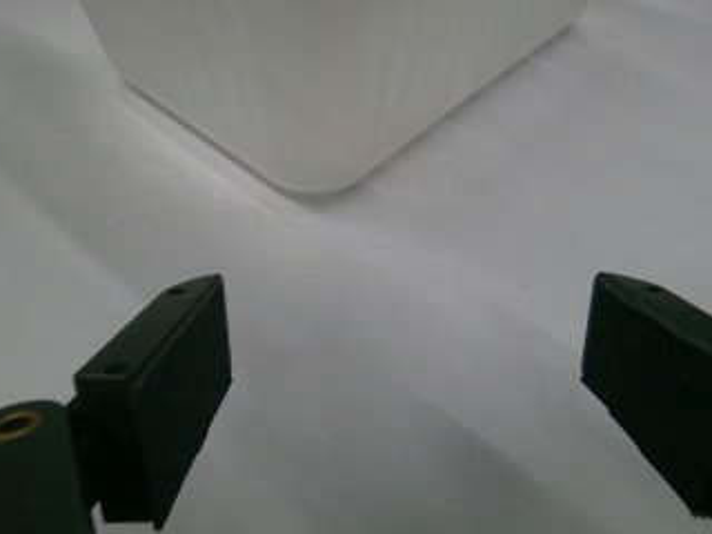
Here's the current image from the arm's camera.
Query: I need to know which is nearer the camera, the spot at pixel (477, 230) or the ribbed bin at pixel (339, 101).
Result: the ribbed bin at pixel (339, 101)
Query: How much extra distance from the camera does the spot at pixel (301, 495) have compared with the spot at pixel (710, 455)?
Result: 4.7 cm
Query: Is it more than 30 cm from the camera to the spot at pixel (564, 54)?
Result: no
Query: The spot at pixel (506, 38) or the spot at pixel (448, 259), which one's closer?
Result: the spot at pixel (448, 259)
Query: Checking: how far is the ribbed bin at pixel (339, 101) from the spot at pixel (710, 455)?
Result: 11.2 cm
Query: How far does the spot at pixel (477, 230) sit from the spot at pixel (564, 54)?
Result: 14.2 cm
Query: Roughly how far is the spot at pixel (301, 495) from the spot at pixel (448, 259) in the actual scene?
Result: 8.4 cm
